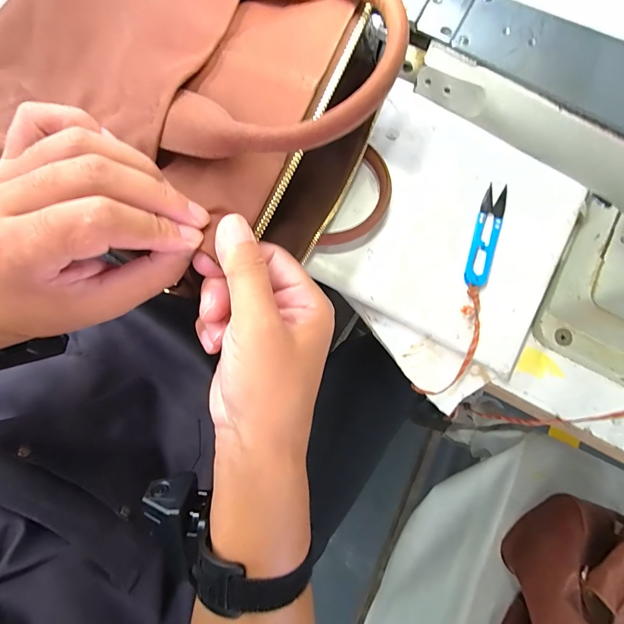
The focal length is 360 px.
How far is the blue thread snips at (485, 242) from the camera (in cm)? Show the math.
Endpoints: (504, 185), (479, 288)
Physical size ~ 9.2 cm
Apparent size = sqrt((504 - 479)**2 + (288 - 185)**2) = 106 px
Distance = focal length * physical size / apparent size = 360 * 9.2 / 106 = 31.2 cm
